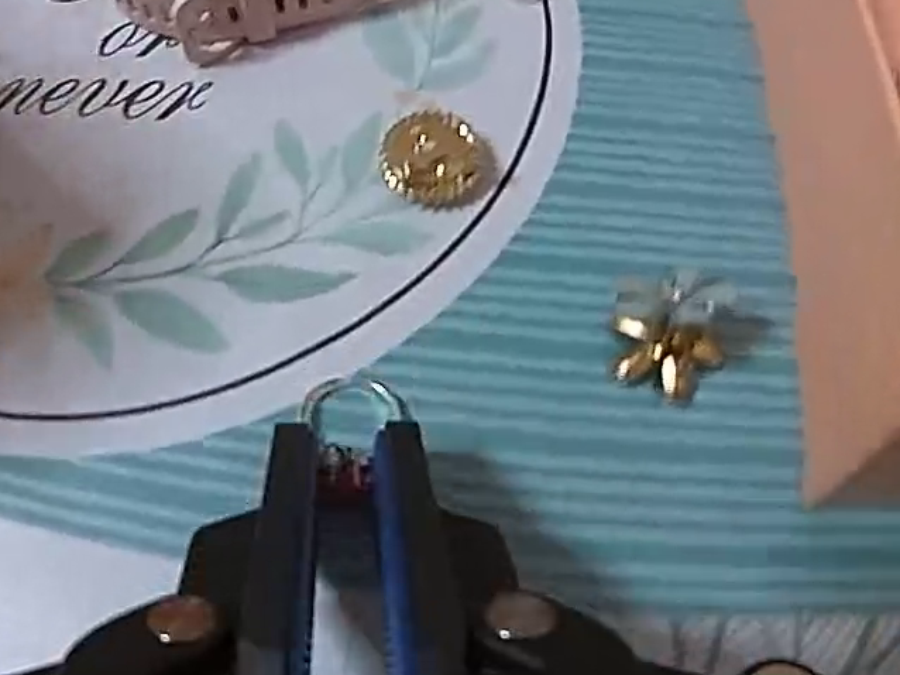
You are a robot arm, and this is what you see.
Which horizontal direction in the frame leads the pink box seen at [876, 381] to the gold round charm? Left
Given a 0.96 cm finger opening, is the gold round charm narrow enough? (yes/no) No
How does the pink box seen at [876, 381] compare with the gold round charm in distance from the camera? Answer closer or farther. Closer
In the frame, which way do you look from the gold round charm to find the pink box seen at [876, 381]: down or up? Down
